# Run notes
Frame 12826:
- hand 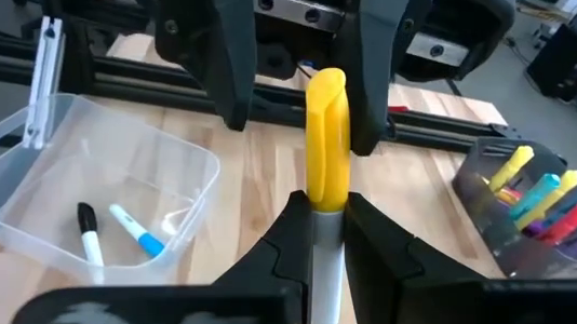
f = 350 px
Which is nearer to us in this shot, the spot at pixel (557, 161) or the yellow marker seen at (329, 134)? The yellow marker seen at (329, 134).
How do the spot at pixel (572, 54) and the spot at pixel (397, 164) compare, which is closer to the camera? The spot at pixel (397, 164).
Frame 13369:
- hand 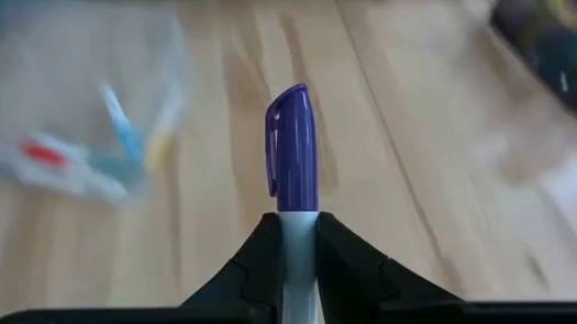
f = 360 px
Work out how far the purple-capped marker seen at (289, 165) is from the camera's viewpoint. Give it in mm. 102 mm.
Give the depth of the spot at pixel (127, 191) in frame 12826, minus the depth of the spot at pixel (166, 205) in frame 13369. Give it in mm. 126 mm.
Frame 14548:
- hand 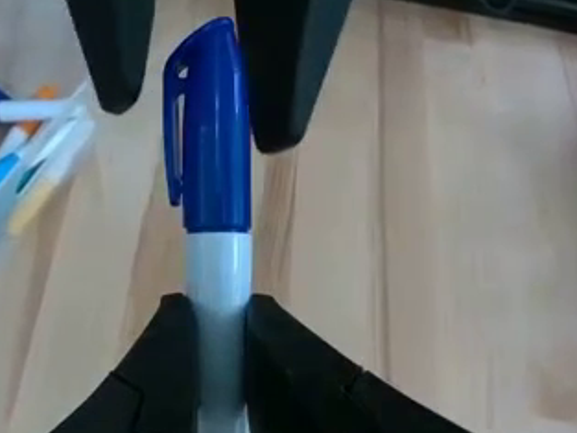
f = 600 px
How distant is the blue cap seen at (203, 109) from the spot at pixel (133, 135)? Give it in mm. 269 mm.
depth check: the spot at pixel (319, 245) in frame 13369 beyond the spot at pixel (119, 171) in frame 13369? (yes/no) No.
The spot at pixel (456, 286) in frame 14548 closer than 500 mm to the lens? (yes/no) Yes.
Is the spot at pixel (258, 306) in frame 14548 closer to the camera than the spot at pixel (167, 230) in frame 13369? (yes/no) Yes.
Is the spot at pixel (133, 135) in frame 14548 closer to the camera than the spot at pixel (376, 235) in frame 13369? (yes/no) No.
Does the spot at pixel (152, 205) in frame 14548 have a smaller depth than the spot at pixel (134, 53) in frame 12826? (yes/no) Yes.
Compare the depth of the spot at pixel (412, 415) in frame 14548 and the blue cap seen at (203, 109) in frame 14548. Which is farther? The blue cap seen at (203, 109) in frame 14548.
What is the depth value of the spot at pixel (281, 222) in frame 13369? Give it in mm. 99 mm.
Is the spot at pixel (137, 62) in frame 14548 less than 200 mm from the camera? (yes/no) Yes.
